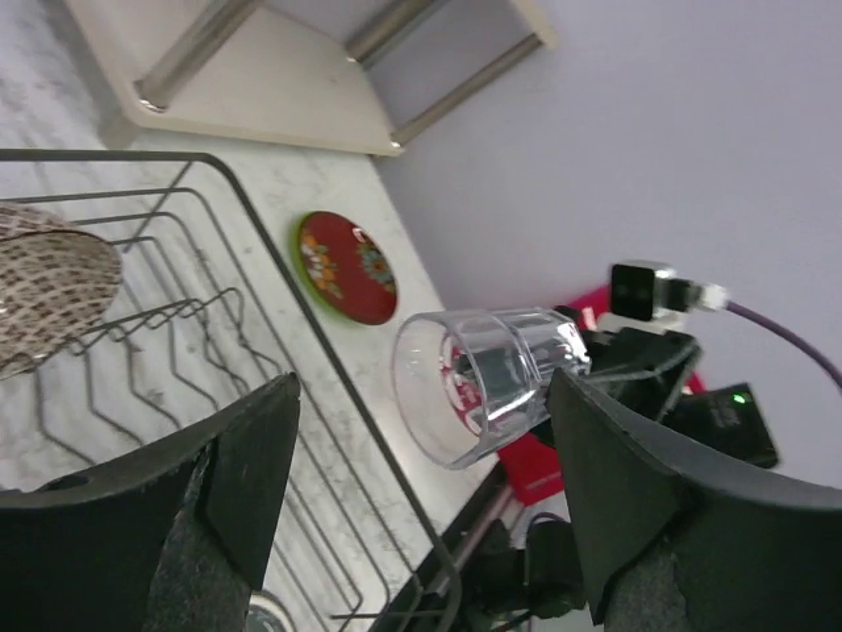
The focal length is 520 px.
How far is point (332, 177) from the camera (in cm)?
73.3
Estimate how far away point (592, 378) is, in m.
0.291
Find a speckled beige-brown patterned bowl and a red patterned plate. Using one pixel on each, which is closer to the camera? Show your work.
Speckled beige-brown patterned bowl: at (59, 270), depth: about 27.8 cm
Red patterned plate: at (340, 262), depth: about 63.7 cm
Compare the depths: 27.8 < 63.7
Closer: speckled beige-brown patterned bowl
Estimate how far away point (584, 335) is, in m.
0.386
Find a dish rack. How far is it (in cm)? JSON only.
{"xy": [203, 315], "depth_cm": 46.4}
